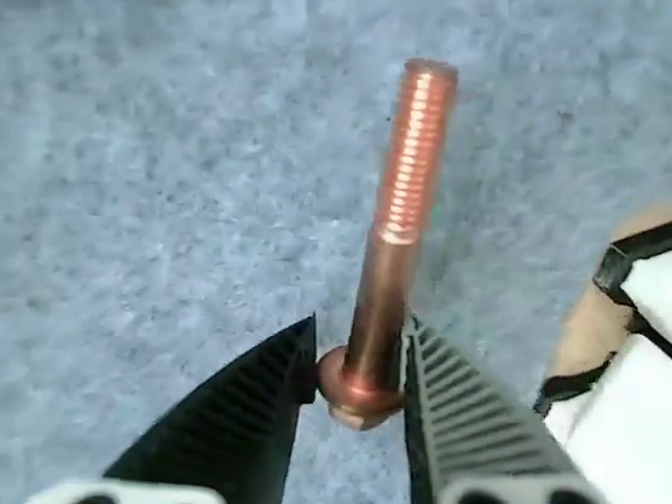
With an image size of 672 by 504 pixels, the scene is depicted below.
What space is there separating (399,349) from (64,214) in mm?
74

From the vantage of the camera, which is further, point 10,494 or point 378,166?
point 10,494

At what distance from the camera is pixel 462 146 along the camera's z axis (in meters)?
0.124

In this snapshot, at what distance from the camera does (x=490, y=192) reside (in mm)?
133

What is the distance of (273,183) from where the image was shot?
11.9 cm

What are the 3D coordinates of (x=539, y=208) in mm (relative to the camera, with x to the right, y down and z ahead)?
(52, -11, 139)

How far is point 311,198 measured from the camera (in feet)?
0.403

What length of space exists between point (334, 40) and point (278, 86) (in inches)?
0.55

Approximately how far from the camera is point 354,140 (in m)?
0.118

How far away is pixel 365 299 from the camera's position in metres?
0.111

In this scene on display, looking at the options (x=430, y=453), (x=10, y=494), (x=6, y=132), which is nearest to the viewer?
(x=430, y=453)

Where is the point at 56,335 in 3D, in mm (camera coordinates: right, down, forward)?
(-64, 19, 127)

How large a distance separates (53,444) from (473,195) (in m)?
0.125

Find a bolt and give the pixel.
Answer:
(403, 190)

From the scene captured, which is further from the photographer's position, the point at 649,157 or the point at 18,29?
the point at 649,157

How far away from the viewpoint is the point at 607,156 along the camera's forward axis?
0.135 meters

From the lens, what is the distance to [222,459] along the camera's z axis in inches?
3.34

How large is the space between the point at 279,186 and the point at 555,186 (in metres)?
0.069
